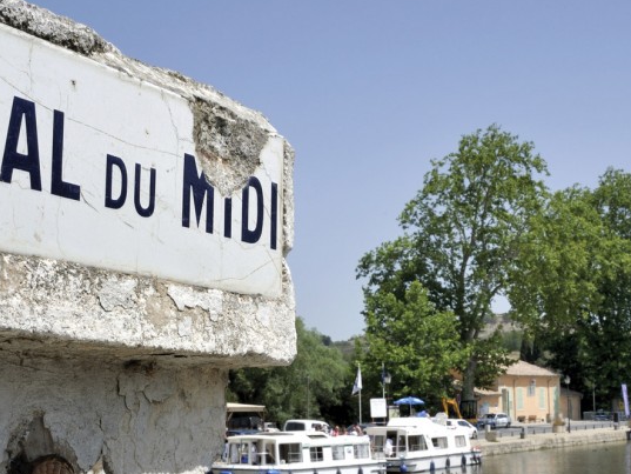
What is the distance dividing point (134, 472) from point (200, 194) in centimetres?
81

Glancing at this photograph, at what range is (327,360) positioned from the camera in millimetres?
46045

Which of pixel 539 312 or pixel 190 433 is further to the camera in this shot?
pixel 539 312

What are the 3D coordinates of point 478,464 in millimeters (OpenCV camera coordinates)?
(6246, 8667, 38731)

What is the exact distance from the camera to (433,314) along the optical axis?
46.6 m

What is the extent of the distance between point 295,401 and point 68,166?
138 feet

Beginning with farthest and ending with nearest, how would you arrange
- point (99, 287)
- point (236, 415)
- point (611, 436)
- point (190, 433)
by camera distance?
point (611, 436)
point (236, 415)
point (190, 433)
point (99, 287)

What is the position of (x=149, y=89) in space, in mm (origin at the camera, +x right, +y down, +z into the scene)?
(-457, -404, 2853)

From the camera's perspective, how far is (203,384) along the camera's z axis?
3.13 m

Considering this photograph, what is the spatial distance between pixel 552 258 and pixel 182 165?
4747cm

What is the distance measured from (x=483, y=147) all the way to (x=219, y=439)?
158 ft

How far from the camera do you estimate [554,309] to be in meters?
51.5

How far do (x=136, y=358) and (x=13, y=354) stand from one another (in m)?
0.38

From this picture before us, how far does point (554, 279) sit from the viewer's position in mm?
49527

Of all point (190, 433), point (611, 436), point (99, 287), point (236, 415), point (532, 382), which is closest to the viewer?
point (99, 287)

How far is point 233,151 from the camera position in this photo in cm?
309

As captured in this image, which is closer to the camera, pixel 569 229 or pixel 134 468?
pixel 134 468

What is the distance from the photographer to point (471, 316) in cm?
5034

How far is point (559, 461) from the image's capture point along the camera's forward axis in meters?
41.1

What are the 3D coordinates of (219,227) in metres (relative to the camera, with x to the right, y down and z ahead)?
(-0.28, -0.03, 2.99)

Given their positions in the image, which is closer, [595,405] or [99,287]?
[99,287]

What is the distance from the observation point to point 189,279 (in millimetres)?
2864

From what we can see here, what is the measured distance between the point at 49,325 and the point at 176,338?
16.6 inches
